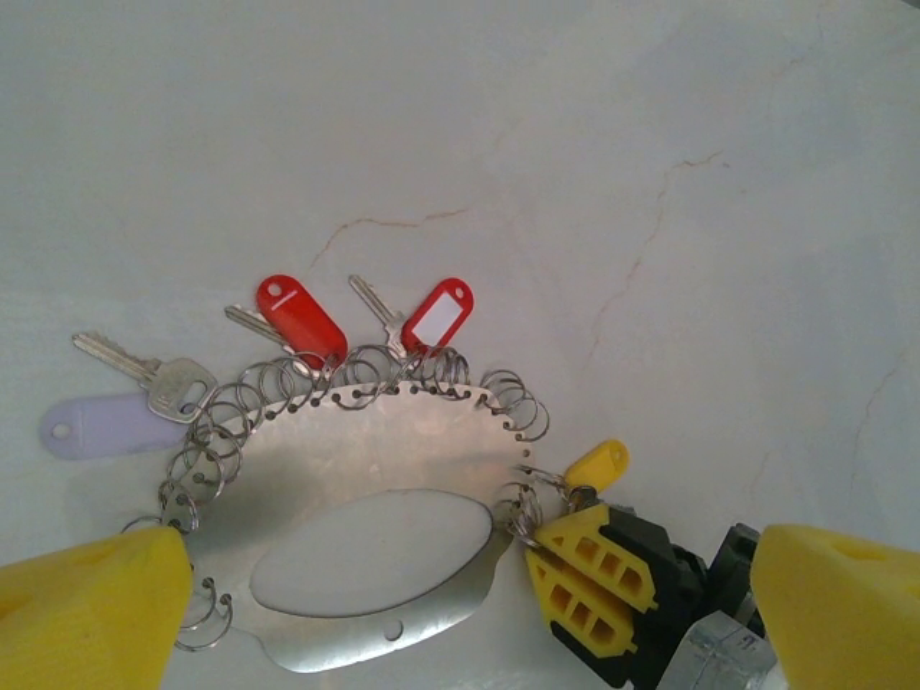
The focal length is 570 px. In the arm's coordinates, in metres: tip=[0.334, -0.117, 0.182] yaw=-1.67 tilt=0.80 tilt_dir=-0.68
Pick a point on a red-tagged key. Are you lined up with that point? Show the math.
Red-tagged key: pixel (285, 302)
Where the gripper would land, going straight down: (278, 498)
Gap right in the image ≈ -0.002 m
Gap up in the image ≈ 0.083 m
Image right, in the arm's axes = (cos(yaw), sin(yaw)) = (cos(-1.67), sin(-1.67)) = (-0.099, -0.995)
Image up, in the arm's axes = (-sin(yaw), cos(yaw)) = (0.995, -0.099)
Move = gap right · image right + gap up · image up = -0.002 · (-0.099, -0.995) + 0.083 · (0.995, -0.099) = (0.083, -0.006) m
New position = tip + move = (0.334, -0.117) + (0.083, -0.006) = (0.417, -0.123) m
Distance to move = √(0.083² + (-0.006)²) = 0.083 m
Lined up (within 0.02 m)? 0.083 ≥ 0.02, so no
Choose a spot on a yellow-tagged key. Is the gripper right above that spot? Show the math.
Yellow-tagged key: pixel (605, 463)
Where the gripper would land, going straight down: (278, 498)
Gap right in the image ≈ 0.179 m
Gap up in the image ≈ 0.012 m
Image right, in the arm's axes = (cos(yaw), sin(yaw)) = (cos(-1.67), sin(-1.67)) = (-0.099, -0.995)
Image up, in the arm's axes = (-sin(yaw), cos(yaw)) = (0.995, -0.099)
Move = gap right · image right + gap up · image up = 0.179 · (-0.099, -0.995) + 0.012 · (0.995, -0.099) = (-0.006, -0.179) m
New position = tip + move = (0.334, -0.117) + (-0.006, -0.179) = (0.328, -0.296) m
Distance to move = √((-0.006)² + (-0.179)²) = 0.179 m
Lined up (within 0.02 m)? 0.179 ≥ 0.02, so no
